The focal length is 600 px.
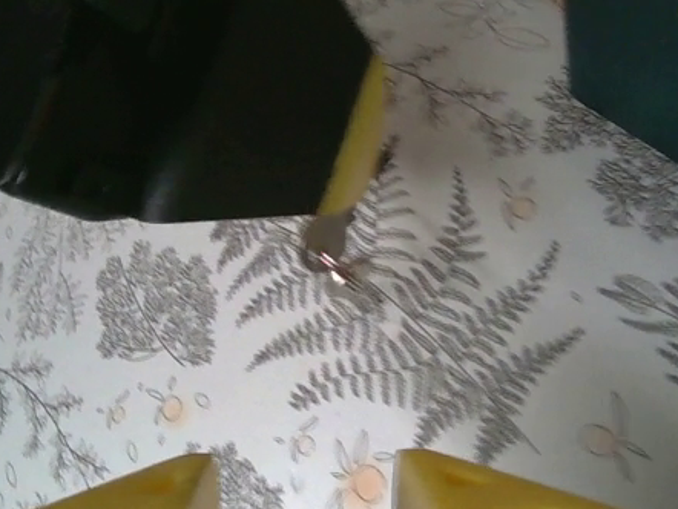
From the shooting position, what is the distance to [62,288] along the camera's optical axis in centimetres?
26.7

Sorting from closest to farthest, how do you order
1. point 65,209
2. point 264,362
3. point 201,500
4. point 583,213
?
1. point 201,500
2. point 65,209
3. point 583,213
4. point 264,362

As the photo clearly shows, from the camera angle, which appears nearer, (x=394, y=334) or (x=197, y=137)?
(x=197, y=137)

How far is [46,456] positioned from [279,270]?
123mm

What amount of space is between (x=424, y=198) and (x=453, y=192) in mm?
10

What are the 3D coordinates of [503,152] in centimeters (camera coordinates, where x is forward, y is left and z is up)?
(20.8, -5.6, 3.5)

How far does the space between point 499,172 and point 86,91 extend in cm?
14.6

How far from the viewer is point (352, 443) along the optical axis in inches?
7.51

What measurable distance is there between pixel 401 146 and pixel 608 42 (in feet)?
0.264

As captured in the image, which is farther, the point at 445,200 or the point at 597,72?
the point at 445,200

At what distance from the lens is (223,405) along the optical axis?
8.40 inches

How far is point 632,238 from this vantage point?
181 mm

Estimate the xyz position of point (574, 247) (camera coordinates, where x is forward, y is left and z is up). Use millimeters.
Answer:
(187, -71, 2)

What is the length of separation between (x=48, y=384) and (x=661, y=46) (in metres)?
0.250

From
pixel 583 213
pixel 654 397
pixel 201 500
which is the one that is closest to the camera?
pixel 201 500

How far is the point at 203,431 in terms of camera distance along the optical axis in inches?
8.36

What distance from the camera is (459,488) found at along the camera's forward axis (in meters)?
0.078

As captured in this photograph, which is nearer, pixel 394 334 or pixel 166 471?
pixel 166 471

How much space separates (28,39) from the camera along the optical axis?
62 mm

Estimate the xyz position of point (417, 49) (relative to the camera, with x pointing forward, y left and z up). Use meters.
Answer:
(0.238, -0.031, 0.081)

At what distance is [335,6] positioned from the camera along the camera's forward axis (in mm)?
114

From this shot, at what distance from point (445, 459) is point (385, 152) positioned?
0.153 meters

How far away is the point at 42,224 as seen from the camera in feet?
0.949
